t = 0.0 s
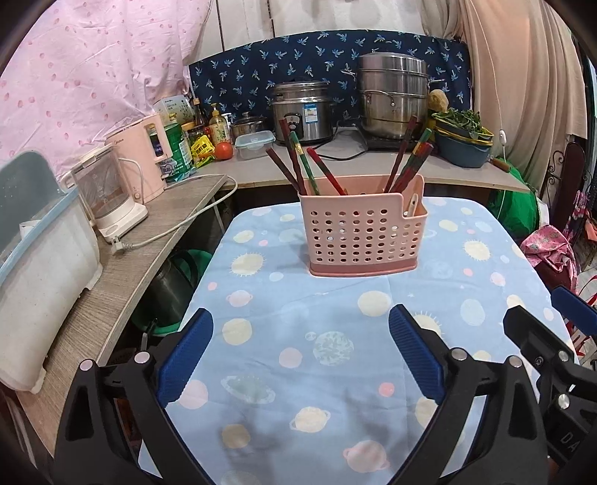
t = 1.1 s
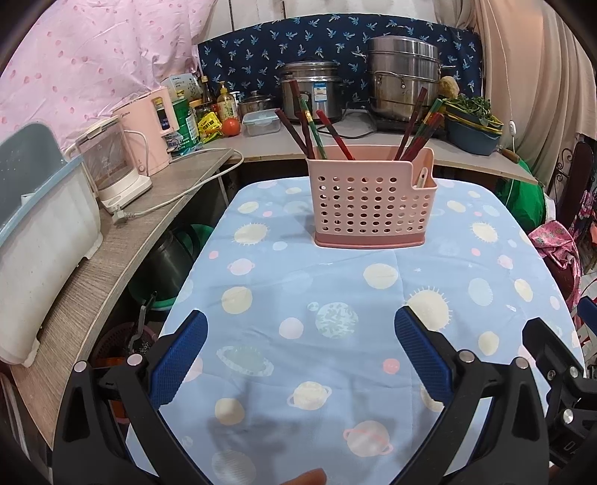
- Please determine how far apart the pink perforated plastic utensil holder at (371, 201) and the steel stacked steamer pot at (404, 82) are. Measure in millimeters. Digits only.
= 582
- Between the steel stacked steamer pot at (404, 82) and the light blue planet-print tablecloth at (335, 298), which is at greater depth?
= steel stacked steamer pot
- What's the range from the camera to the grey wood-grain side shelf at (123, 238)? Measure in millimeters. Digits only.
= 333
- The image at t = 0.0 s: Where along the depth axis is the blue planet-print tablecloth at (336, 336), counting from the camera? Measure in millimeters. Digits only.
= 284
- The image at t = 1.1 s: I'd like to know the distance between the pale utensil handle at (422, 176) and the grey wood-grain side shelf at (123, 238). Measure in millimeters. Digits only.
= 527
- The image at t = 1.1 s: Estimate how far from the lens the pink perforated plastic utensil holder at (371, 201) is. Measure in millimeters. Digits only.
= 297
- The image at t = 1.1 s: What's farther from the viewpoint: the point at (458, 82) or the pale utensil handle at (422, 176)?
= point at (458, 82)
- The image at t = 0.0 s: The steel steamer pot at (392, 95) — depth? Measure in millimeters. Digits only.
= 594
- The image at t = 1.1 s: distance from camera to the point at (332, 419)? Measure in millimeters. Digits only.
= 178
